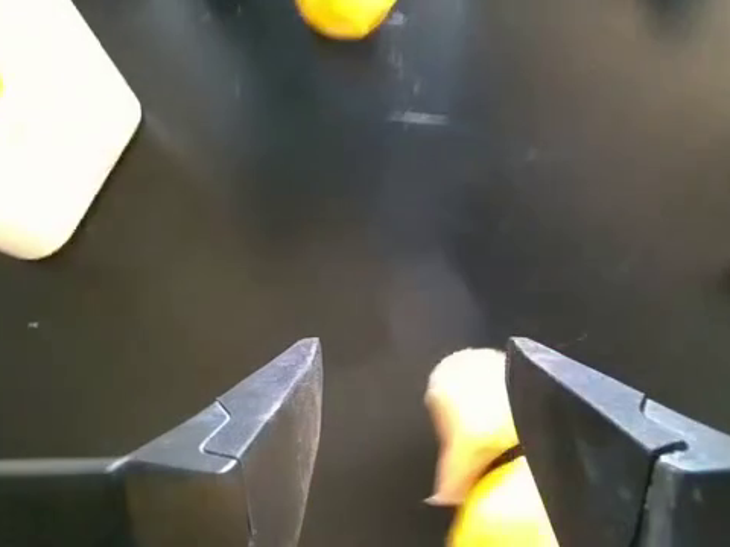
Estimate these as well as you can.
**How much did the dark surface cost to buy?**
Can't tell from the photo.

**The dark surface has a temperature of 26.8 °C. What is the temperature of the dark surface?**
26.8 °C

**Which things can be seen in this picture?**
Gripper jaws, a white flat-looking object, yellow objects, a pale bulb-like object, a dark surface

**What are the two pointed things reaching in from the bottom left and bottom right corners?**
The gripper's jaws

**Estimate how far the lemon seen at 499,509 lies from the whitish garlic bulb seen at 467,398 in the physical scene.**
4.1 centimeters

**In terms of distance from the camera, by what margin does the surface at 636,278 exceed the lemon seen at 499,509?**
5.8 centimeters

